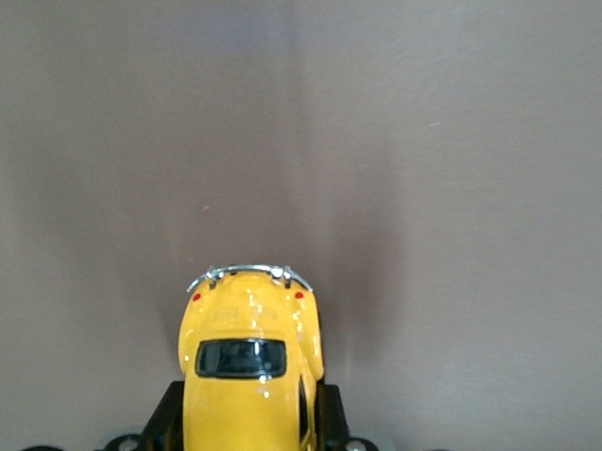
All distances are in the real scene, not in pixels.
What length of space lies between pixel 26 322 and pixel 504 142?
0.190m

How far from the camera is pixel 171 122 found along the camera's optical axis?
16.3cm

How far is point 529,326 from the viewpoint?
15.8 centimetres

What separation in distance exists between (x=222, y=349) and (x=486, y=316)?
9.2 cm

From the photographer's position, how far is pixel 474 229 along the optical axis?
0.157m

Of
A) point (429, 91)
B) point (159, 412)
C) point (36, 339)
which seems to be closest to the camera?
point (159, 412)

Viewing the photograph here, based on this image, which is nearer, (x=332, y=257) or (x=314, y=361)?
(x=314, y=361)

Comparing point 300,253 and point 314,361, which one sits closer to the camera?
point 314,361

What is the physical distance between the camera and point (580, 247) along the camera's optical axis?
0.505 ft

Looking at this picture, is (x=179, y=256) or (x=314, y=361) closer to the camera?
(x=314, y=361)

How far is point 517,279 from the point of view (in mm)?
157

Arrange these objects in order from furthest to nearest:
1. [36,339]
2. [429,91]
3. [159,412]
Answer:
1. [36,339]
2. [429,91]
3. [159,412]

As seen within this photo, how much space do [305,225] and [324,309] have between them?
0.031 m

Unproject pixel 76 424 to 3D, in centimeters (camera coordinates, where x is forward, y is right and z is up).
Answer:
(18.0, -9.2, -8.1)

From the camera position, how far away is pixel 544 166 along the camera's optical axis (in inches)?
6.00

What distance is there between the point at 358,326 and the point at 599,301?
8.1 cm

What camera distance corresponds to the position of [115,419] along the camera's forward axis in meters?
0.178

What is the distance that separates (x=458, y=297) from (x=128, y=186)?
124 mm

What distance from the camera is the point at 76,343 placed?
0.176m

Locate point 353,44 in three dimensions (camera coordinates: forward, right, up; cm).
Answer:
(15.4, 1.7, 6.0)

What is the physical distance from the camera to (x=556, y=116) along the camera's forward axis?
0.493 feet

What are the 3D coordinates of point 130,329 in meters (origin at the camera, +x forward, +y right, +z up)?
(0.173, -0.066, -0.040)

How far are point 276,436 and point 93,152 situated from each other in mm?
118
